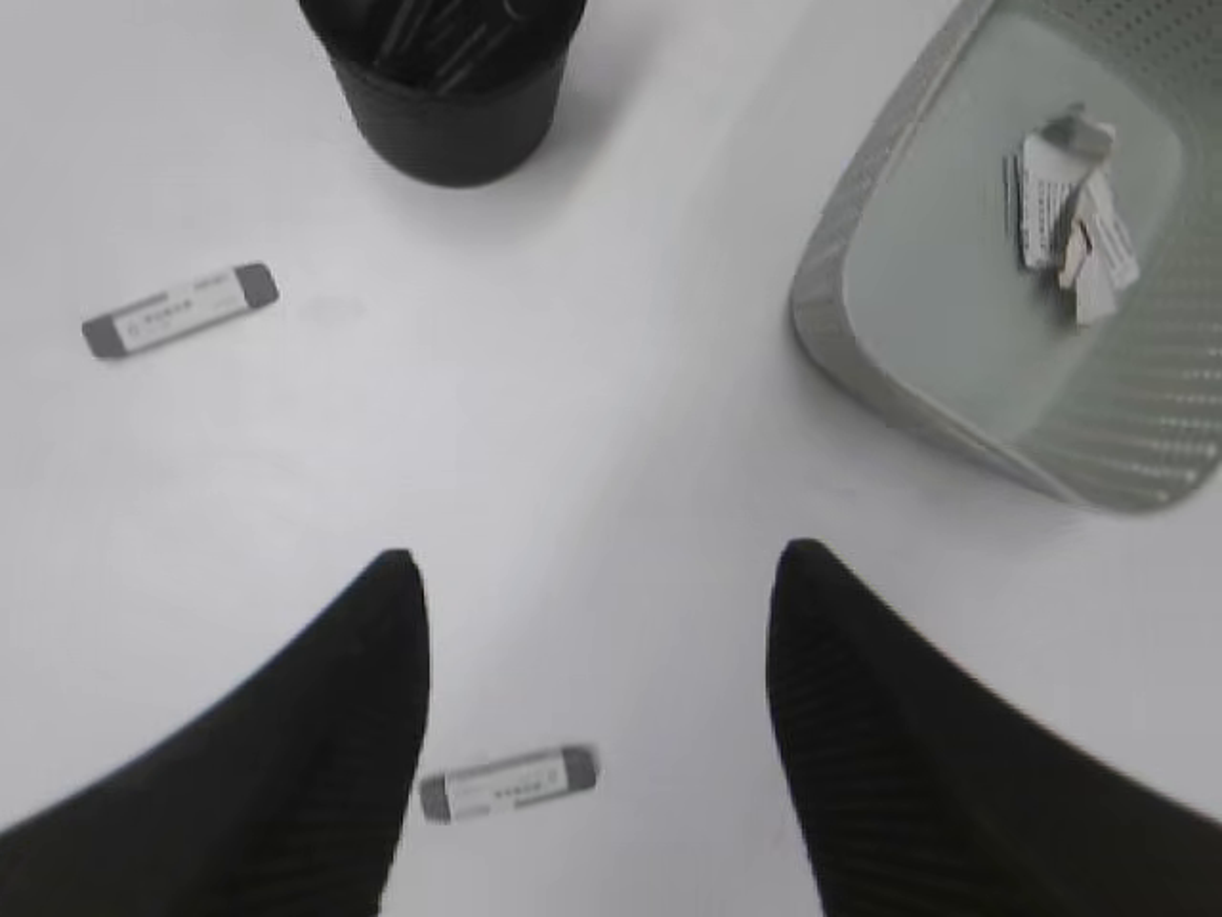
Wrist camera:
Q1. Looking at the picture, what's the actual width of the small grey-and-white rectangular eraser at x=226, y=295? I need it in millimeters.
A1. 17 millimeters.

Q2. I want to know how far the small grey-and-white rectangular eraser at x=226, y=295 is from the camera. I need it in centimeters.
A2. 33.7 centimeters.

